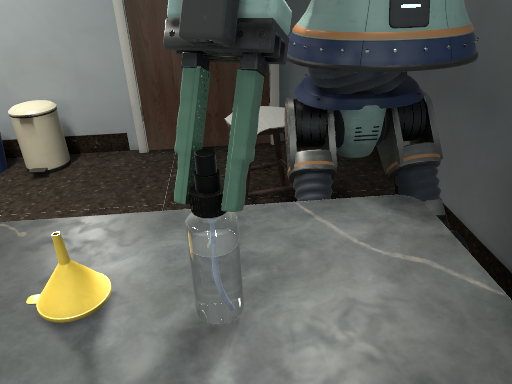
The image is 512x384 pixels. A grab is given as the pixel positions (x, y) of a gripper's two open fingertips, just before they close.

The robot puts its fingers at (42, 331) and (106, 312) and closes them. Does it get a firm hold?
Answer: No

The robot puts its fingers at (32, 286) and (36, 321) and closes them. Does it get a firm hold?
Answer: No

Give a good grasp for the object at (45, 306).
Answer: [[34, 273], [95, 258]]

